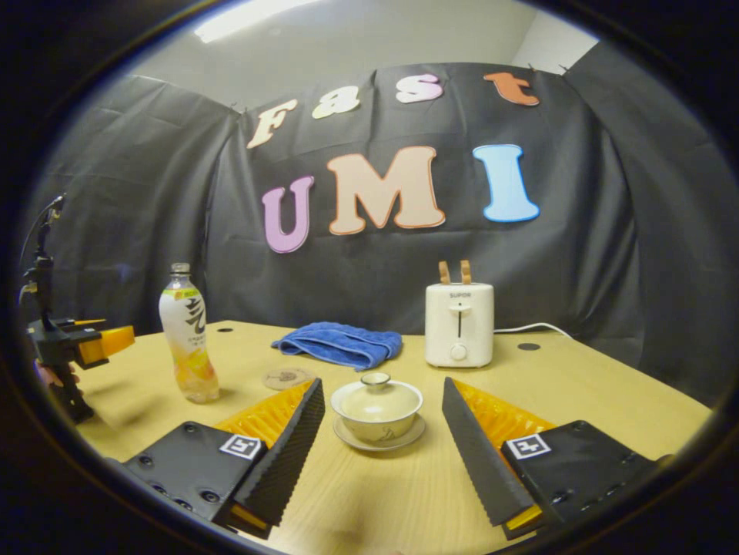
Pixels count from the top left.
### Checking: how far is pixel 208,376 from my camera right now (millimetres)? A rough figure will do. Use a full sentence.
The range from the camera to pixel 208,376 is 261 millimetres.

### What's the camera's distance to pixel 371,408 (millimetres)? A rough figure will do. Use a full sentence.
The scene depth at pixel 371,408 is 194 millimetres.

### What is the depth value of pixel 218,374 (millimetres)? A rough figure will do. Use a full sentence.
The photo places pixel 218,374 at a depth of 364 millimetres.

